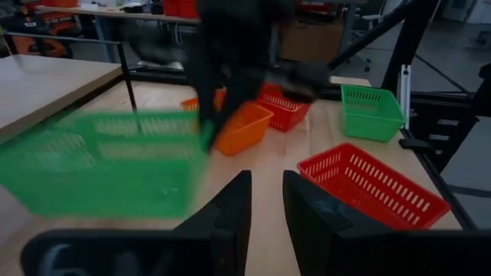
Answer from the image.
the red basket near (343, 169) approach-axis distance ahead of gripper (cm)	28
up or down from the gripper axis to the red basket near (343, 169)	down
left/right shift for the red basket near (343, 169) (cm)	15 to the right
